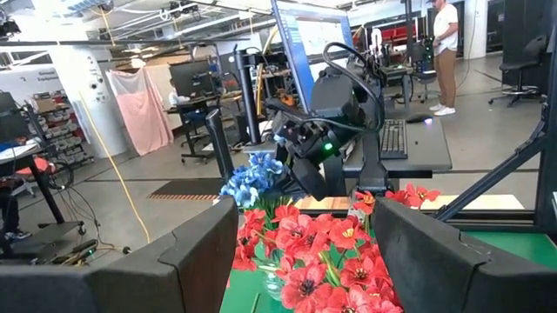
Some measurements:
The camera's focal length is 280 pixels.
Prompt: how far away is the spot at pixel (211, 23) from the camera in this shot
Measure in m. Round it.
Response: 5.16 metres.

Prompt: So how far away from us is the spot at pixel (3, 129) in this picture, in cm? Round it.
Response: 236 centimetres.

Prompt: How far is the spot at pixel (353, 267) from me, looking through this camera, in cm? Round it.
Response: 22 centimetres.

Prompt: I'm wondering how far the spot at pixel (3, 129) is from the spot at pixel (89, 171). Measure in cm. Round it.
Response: 282 centimetres.

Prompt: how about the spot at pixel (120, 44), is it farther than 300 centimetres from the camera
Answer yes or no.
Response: Yes.

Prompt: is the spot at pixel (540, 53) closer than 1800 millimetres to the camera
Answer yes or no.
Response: No.

